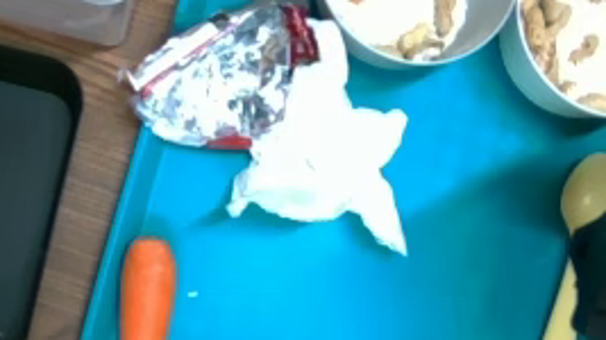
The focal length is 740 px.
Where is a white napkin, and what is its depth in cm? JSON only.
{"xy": [314, 180], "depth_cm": 41.5}
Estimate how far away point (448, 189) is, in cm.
45.3
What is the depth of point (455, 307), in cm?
45.0
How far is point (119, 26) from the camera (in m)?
0.400
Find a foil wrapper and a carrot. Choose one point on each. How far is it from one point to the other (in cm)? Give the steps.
Foil wrapper: at (209, 82), depth ≈ 41.4 cm
Carrot: at (148, 270), depth ≈ 40.8 cm
Gap across the image ≈ 11.1 cm
Depth gap = 41.4 - 40.8 = 0.6 cm
Total distance = √(gap across the image² + depth gap²) = √(11.1² + 0.6²) = 11.1 cm
